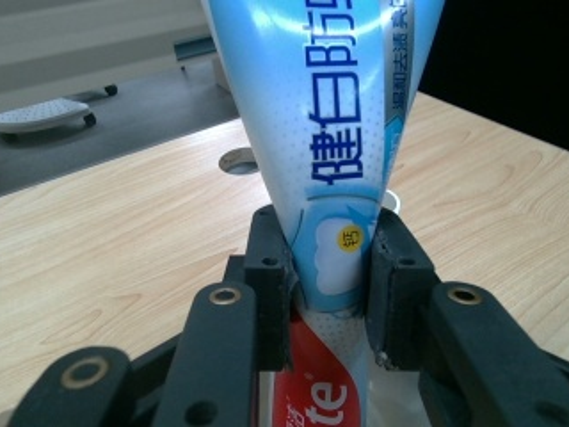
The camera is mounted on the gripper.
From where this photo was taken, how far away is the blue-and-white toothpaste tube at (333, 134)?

Approximately 81 mm.

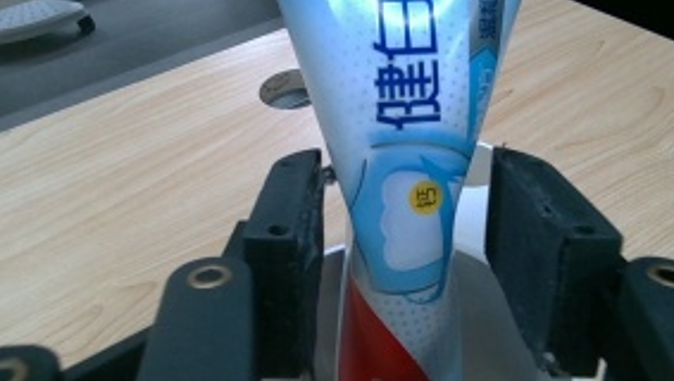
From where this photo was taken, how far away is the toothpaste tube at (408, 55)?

Approximately 77 mm.

